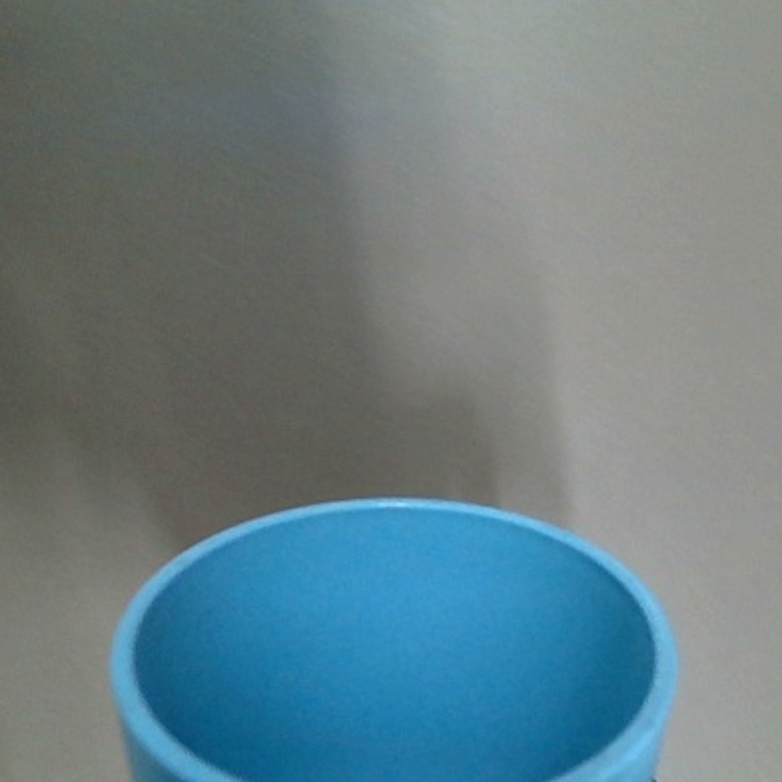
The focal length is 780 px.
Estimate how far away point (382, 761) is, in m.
0.16
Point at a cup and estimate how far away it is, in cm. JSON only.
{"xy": [395, 703], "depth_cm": 15.5}
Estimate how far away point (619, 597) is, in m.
0.13
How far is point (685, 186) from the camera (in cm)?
20.2
